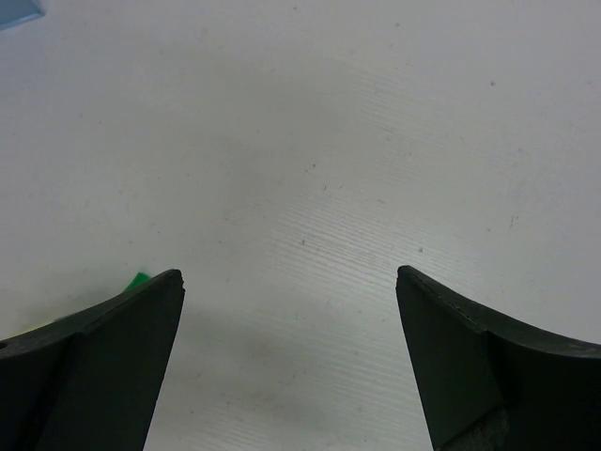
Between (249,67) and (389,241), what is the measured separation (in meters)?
0.177

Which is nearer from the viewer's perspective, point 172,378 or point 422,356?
point 422,356

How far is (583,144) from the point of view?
298mm

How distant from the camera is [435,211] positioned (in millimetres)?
282

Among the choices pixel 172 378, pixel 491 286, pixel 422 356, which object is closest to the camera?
pixel 422 356

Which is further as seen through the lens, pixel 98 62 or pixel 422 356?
pixel 98 62

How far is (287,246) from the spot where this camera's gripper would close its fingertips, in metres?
0.123

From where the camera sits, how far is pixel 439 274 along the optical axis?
0.897ft

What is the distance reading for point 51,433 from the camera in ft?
0.237

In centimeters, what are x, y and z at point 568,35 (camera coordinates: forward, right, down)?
(31.6, 22.9, -16.6)

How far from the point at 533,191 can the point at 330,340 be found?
197 mm

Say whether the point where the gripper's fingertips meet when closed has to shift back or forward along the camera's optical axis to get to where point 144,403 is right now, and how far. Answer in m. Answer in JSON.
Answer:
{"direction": "back", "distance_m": 0.037}

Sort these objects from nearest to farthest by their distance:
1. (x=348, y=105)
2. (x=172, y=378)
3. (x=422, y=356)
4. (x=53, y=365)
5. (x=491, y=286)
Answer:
1. (x=53, y=365)
2. (x=422, y=356)
3. (x=172, y=378)
4. (x=491, y=286)
5. (x=348, y=105)

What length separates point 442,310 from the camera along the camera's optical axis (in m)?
0.100

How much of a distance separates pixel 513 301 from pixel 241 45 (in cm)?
29.0

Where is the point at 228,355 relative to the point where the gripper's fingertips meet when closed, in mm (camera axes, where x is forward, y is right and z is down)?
(107, -46, 69)

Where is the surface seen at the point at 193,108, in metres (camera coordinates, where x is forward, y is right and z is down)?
(0.289, -0.085, -0.093)

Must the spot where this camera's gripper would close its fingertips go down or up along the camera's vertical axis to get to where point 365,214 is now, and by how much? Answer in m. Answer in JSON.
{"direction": "up", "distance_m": 0.029}

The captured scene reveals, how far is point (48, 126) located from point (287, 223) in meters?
0.198

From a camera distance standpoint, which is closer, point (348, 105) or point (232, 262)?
point (232, 262)

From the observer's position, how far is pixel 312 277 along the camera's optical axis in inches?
10.58

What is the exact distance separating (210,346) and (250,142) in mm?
152

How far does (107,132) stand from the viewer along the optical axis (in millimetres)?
282

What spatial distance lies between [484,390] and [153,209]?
249mm

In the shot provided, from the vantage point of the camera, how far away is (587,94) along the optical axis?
30.6 cm

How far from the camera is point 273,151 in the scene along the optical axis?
0.934ft

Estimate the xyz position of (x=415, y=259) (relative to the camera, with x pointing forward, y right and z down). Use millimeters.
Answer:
(275, 84, 23)
